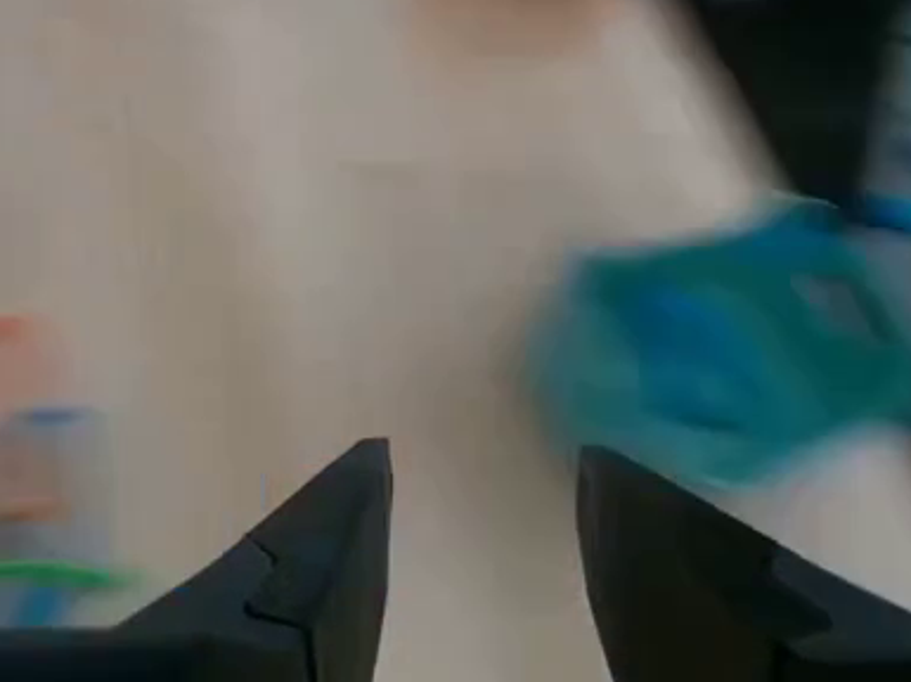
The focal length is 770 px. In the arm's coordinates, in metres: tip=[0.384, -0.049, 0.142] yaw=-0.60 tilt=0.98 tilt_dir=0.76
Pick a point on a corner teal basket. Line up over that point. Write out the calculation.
Corner teal basket: pixel (725, 346)
Where the gripper would land: (298, 657)
Error right in the image ≈ 0.180 m
Error up in the image ≈ 0.143 m
Image right, in the arm's axes = (cos(yaw), sin(yaw)) = (cos(-0.60), sin(-0.60)) = (0.825, -0.565)
Image up, in the arm's axes = (-sin(yaw), cos(yaw)) = (0.565, 0.825)
Move = error right * image right + error up * image up = 0.180 * (0.825, -0.565) + 0.143 * (0.565, 0.825) = (0.229, 0.016) m
Goal = tip + move = (0.384, -0.049) + (0.229, 0.016) = (0.613, -0.033) m
Length of the move = sqrt(0.229^2 + 0.016^2) = 0.230 m
Lined up already (within 0.02 m)? 0.230 >= 0.02, so no
